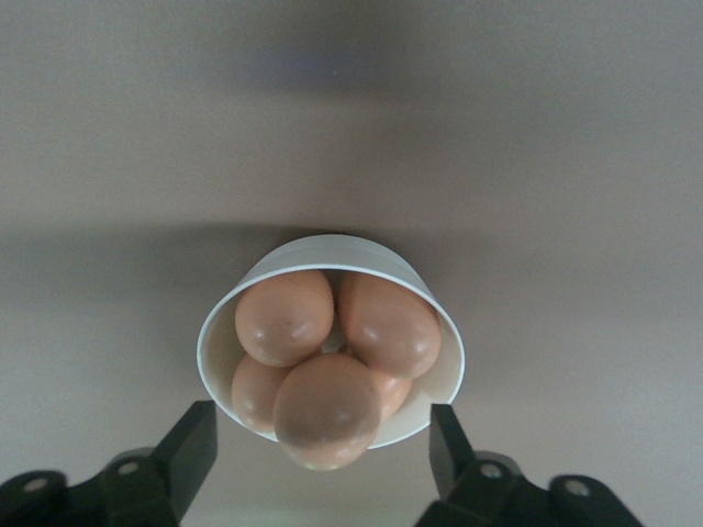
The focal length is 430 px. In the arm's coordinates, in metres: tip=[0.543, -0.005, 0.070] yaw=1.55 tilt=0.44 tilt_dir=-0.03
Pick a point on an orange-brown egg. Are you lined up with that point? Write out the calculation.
Orange-brown egg: pixel (325, 411)
Spot straight below the gripper: (326, 419)
Gap right in the image ≈ 0.000 m
Gap up in the image ≈ 0.007 m
Image right, in the arm's axes = (cos(yaw), sin(yaw)) = (cos(1.55), sin(1.55)) = (0.021, 1.000)
Image up, in the arm's axes = (-sin(yaw), cos(yaw)) = (-1.000, 0.021)
Move = gap right × image right + gap up × image up = 0.000 × (0.021, 1.000) + 0.007 × (-1.000, 0.021) = (-0.007, 0.000) m
New position = tip + move = (0.543, -0.005) + (-0.007, 0.000) = (0.536, -0.005) m
Length of the move = √((-0.007)² + 0.000²) = 0.007 m
Lined up (within 0.02 m)? 0.007 < 0.02, so yes
